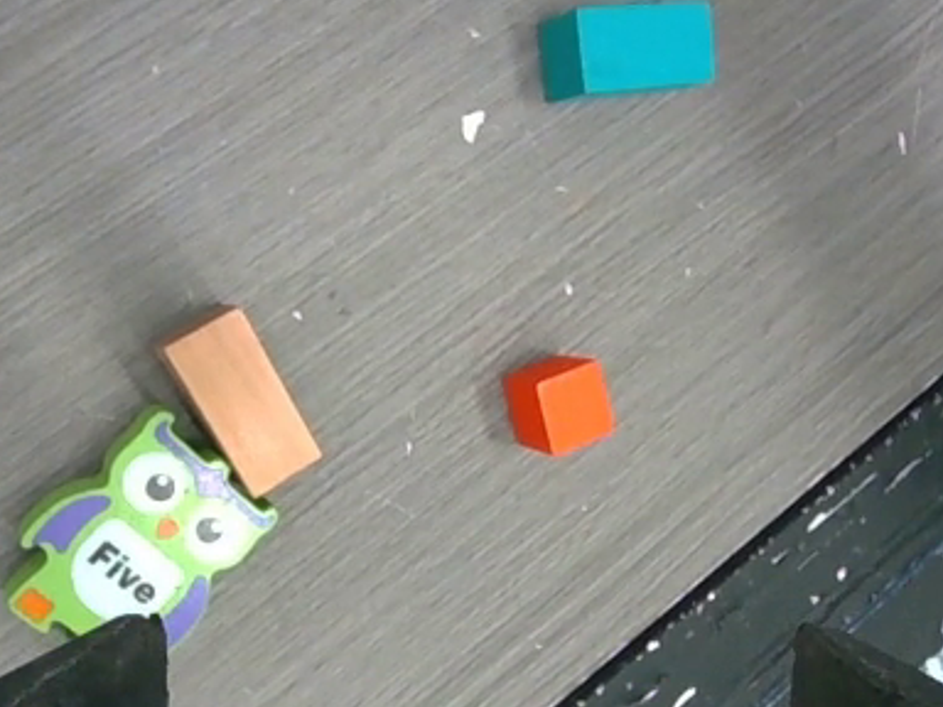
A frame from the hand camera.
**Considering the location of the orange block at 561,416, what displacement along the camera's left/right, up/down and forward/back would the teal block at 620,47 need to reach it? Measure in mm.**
left: 17, down: 112, forward: 18

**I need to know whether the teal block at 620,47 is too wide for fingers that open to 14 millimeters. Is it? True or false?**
True.

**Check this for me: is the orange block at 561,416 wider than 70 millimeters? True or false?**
False.

